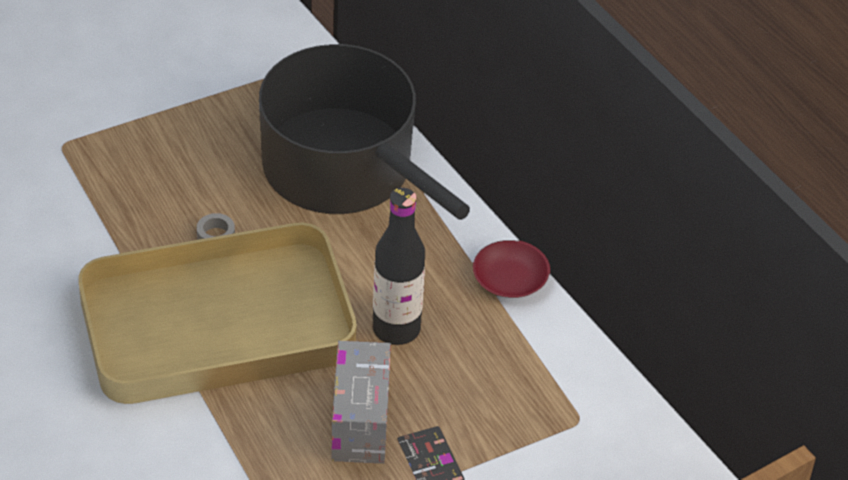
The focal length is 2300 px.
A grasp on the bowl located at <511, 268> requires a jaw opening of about 0.3 ft.
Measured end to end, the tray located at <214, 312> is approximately 1.0 ft.
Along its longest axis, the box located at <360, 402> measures 0.5 ft.
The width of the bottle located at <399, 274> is 0.2 ft.
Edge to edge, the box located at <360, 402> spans 0.2 ft.
